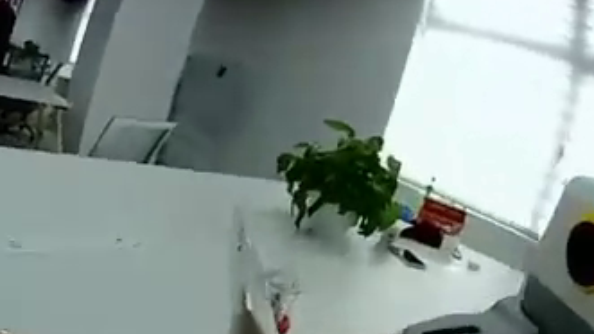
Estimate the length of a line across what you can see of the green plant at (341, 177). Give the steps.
Real size ≈ 35.8 cm
Opposite edges: (282, 175), (396, 180)
Size in pixels = √((396 - 282)² + (180 - 175)²) = 114 px
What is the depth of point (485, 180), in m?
2.17
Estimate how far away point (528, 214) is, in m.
1.96
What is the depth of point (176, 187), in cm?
113.3
